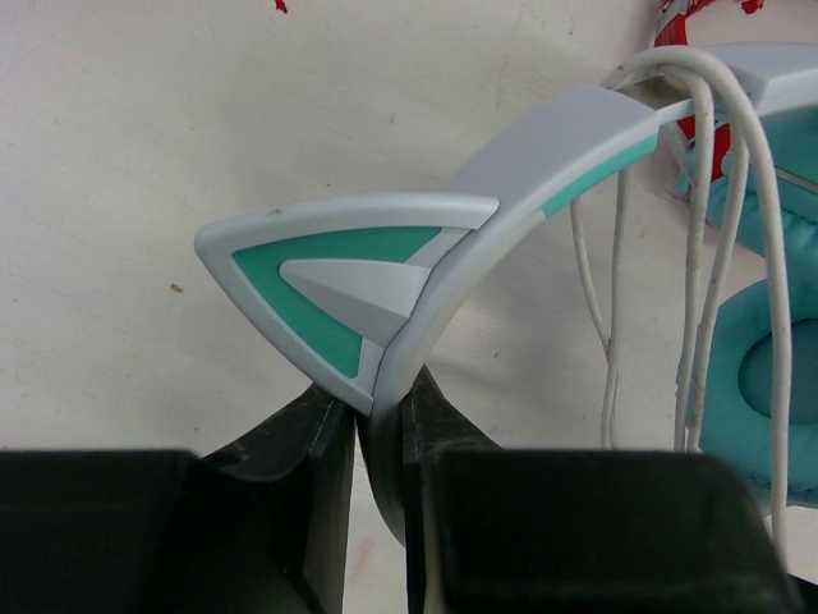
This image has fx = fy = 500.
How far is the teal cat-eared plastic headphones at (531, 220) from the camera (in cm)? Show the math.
True span ~ 11.4 cm
Edges: (310, 377), (782, 44)
Span in the image = sqrt((782 - 310)**2 + (377 - 44)**2) = 578 px
Distance = focal length * true span / span in the image = 500 * 11.4 / 578 = 9.9 cm
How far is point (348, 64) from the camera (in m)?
0.28
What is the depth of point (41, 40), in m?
0.26
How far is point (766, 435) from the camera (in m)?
0.17
